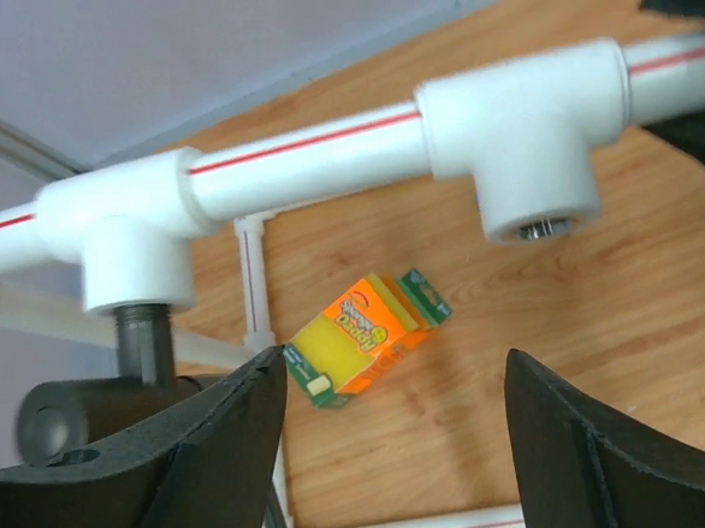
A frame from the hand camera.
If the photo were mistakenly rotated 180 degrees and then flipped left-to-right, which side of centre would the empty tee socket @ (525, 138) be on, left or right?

Right

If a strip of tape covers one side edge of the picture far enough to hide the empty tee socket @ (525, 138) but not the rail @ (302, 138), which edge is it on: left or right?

Right

